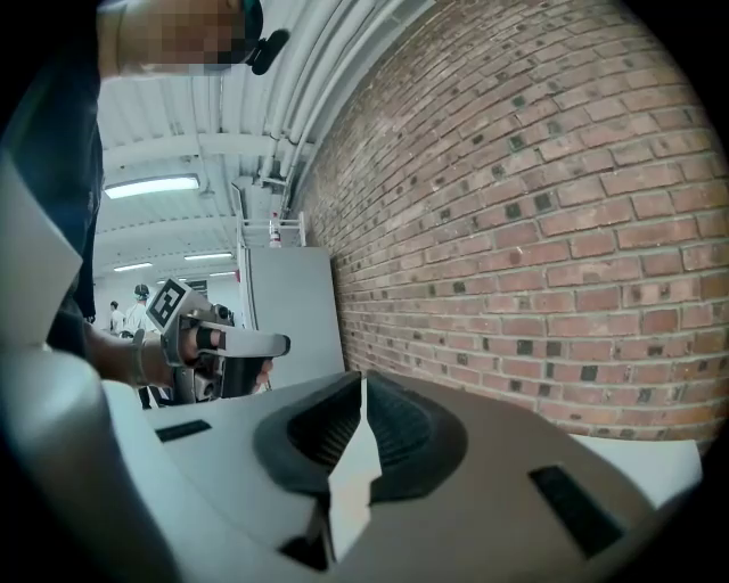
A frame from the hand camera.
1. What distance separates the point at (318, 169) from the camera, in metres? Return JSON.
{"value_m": 1.368}
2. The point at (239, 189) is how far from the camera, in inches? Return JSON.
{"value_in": 65.9}
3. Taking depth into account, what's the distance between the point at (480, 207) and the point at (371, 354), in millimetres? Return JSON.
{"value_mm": 865}
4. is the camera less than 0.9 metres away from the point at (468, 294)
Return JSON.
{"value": true}
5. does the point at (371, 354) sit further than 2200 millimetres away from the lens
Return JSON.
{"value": false}
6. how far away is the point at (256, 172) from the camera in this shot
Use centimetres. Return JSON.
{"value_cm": 179.0}
